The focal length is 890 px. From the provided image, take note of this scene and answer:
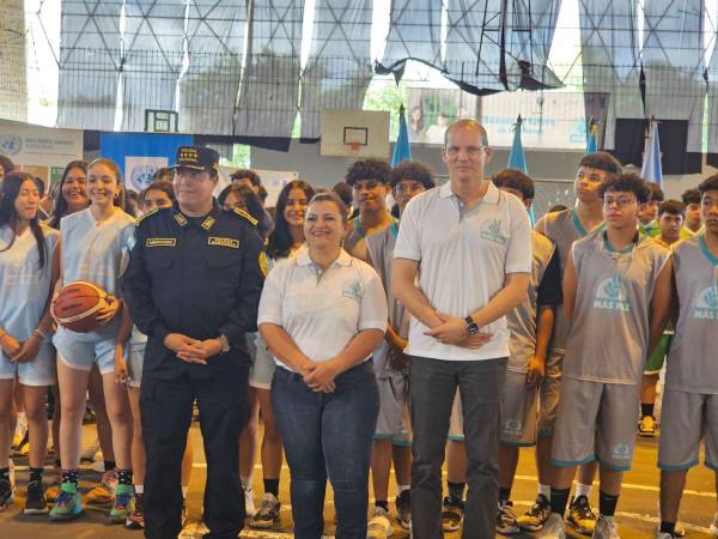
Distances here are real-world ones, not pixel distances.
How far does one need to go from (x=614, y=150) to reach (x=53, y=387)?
14.3 meters

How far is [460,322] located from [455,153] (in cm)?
79

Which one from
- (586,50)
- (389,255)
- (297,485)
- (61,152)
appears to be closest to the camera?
(297,485)

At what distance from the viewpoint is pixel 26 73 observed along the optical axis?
19.5 metres

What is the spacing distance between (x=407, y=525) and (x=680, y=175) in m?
14.7

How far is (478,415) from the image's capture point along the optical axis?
3.97 meters

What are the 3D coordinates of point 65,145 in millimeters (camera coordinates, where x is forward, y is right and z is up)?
(15008, -4954, 2089)

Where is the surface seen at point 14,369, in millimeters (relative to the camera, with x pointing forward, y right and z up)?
(5184, -2004, -582)

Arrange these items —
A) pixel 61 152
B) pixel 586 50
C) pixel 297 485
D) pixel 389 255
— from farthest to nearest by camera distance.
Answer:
pixel 586 50 > pixel 61 152 > pixel 389 255 > pixel 297 485

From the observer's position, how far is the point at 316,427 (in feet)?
13.1

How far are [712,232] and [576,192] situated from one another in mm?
795

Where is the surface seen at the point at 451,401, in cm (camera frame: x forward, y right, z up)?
(404, 42, -60)

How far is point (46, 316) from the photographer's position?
17.0 feet

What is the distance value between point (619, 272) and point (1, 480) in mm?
3722

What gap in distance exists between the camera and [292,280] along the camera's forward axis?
4.11 m

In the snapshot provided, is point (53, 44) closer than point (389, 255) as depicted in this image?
No

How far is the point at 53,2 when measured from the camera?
19812 millimetres

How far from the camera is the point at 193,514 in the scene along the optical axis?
5152 millimetres

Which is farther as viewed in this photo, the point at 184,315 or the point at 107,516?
the point at 107,516

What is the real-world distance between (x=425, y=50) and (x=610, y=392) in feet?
50.5

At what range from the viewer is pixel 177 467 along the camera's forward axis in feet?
14.3

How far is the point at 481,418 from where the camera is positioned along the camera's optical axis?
3.96m

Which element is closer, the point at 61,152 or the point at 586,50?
the point at 61,152
